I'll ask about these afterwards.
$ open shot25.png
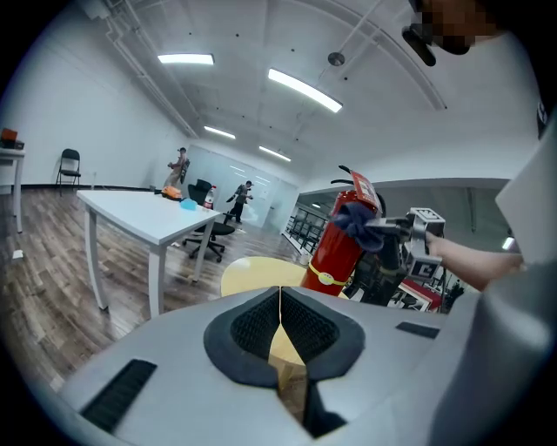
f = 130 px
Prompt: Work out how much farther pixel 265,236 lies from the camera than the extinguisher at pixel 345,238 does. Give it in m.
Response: 4.08 metres

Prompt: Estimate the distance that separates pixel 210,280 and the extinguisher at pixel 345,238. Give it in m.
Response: 1.54 metres

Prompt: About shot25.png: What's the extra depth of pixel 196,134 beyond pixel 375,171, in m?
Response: 2.09 metres

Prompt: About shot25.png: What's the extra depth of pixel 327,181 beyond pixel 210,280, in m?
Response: 2.74 metres

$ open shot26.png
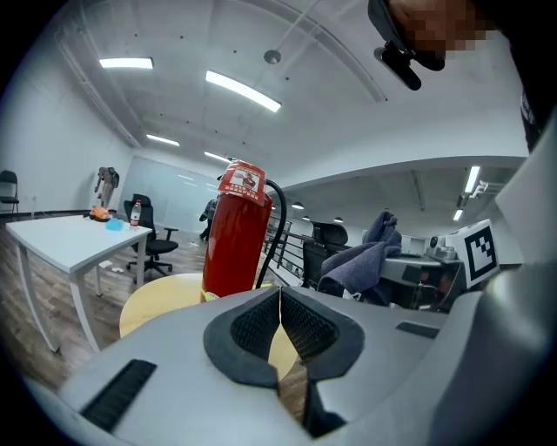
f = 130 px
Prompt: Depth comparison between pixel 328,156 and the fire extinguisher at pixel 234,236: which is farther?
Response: pixel 328,156

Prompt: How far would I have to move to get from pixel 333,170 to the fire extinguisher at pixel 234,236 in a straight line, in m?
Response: 2.48 metres

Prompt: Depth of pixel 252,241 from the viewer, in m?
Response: 0.28 metres

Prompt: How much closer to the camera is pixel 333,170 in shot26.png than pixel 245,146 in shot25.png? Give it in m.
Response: 2.70 metres

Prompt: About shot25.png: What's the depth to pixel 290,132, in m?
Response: 4.13 metres

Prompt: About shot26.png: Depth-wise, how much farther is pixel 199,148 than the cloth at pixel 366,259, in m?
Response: 4.18 metres

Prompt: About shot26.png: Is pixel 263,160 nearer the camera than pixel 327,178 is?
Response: nope

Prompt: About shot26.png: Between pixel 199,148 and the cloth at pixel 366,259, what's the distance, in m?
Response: 6.11 metres

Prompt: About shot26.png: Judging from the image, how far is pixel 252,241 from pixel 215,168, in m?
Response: 5.52 metres

